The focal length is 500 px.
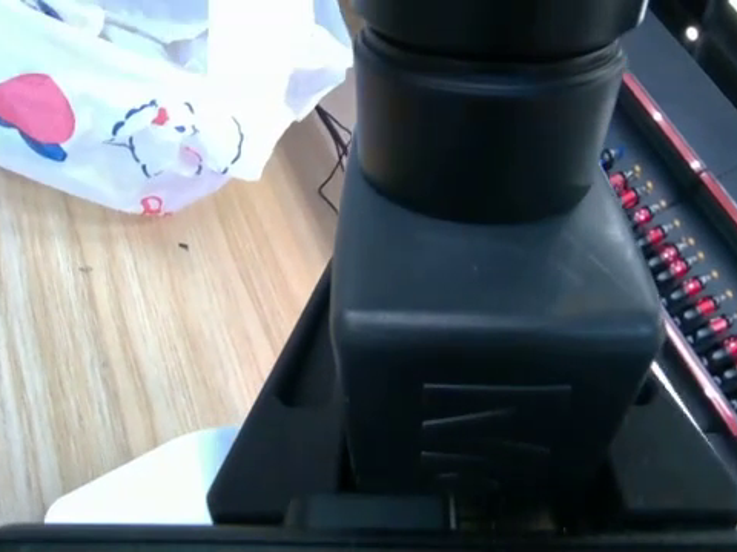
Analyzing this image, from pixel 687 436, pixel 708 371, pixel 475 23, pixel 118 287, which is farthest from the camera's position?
pixel 708 371

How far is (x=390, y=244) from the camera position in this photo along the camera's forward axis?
2.41 inches

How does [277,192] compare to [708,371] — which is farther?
[708,371]

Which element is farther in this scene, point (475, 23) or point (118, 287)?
point (118, 287)

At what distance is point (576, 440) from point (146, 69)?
0.251 meters

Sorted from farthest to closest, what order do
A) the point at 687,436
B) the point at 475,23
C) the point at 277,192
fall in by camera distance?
the point at 277,192 → the point at 687,436 → the point at 475,23

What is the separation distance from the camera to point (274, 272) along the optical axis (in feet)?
1.142

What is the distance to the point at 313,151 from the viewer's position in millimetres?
550

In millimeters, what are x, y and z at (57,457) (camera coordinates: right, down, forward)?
(-99, 58, 168)

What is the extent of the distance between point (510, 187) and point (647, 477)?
4.5 centimetres

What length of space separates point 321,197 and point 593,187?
1.469 feet

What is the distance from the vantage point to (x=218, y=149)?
256 mm

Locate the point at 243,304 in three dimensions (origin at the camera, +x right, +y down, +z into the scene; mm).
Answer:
(-72, 17, 299)

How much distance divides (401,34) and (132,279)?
0.216 meters

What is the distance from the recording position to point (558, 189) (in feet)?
0.201

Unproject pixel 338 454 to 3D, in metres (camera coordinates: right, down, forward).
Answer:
(-0.004, 0.026, 0.074)

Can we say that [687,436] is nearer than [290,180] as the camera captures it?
Yes

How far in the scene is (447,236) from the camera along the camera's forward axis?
0.202 feet

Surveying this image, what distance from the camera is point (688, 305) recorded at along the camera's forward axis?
1.544 m

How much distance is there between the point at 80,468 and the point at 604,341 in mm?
178

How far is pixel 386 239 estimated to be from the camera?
0.062m

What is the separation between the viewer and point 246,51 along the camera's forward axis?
11.75 inches

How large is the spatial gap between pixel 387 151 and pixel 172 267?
227 millimetres
